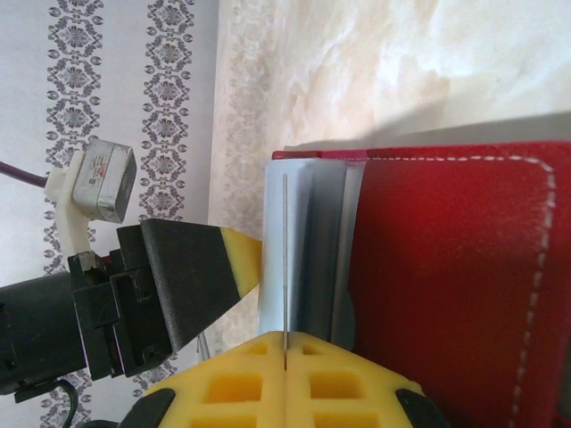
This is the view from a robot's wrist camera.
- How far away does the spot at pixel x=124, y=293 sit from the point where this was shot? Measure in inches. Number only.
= 6.1
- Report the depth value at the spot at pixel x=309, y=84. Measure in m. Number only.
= 0.163
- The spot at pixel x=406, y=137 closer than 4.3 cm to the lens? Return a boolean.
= False
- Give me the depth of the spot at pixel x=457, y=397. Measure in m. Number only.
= 0.067
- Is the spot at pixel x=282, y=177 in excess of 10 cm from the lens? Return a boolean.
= True
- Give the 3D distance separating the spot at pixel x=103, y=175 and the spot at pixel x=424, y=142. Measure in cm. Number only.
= 18.2
